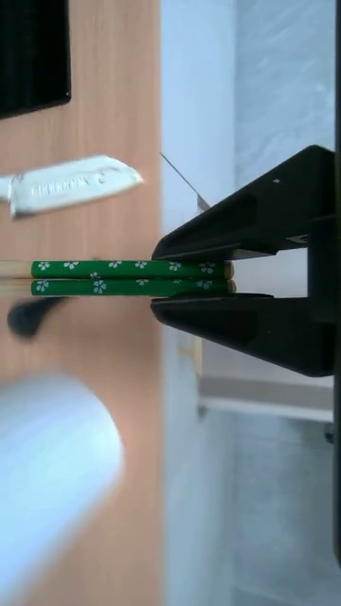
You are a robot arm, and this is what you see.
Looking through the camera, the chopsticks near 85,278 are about 0.136 metres away.
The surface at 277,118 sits 0.946 metres from the camera.
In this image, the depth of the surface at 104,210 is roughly 0.332 metres.
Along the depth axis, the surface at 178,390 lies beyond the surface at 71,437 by 0.090 metres.
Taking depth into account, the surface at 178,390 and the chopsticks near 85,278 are 0.263 metres apart.
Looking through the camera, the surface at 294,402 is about 0.541 metres away.
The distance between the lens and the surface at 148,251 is 0.315 metres.
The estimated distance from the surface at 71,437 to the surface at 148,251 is 0.192 metres.
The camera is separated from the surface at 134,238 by 0.322 metres.
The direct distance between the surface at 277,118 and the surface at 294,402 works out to 0.859 metres.
